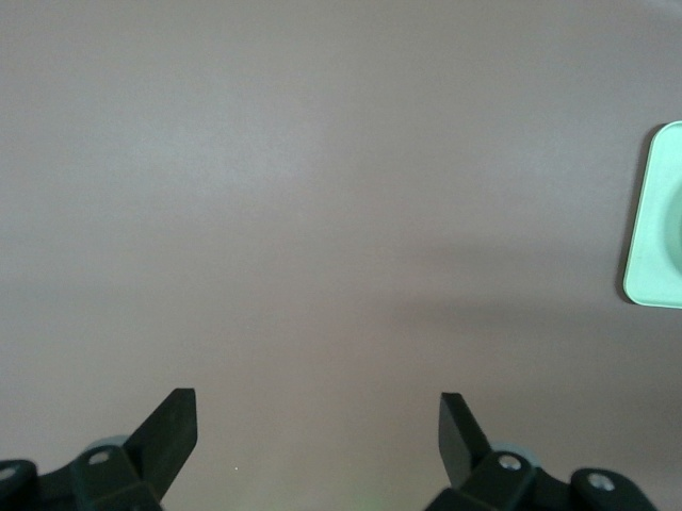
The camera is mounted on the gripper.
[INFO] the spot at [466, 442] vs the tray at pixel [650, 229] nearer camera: spot at [466, 442]
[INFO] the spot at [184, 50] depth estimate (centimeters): 58.4
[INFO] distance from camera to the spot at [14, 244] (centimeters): 62.9
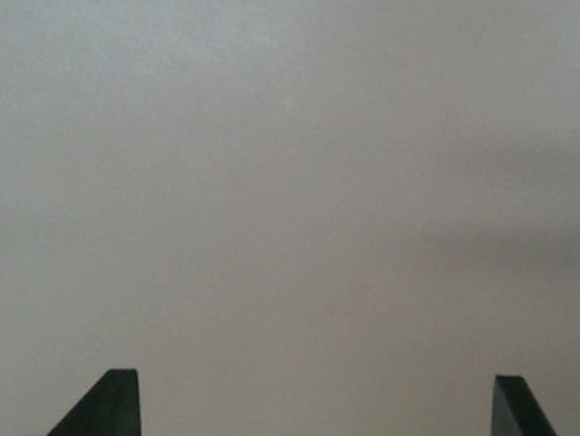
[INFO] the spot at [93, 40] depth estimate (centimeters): 61.0
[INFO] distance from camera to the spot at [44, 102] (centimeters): 63.1
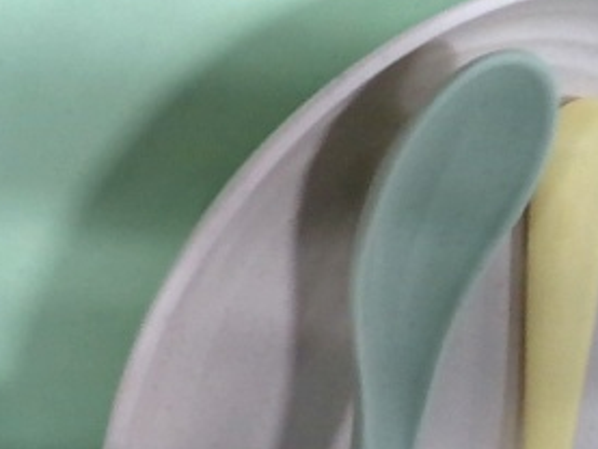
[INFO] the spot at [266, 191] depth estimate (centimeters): 16.3
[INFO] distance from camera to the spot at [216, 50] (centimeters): 15.6
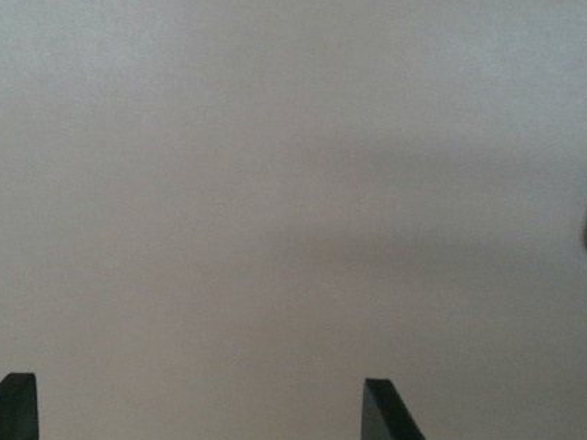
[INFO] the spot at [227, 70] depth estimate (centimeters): 55.0
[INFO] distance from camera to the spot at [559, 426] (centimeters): 68.5
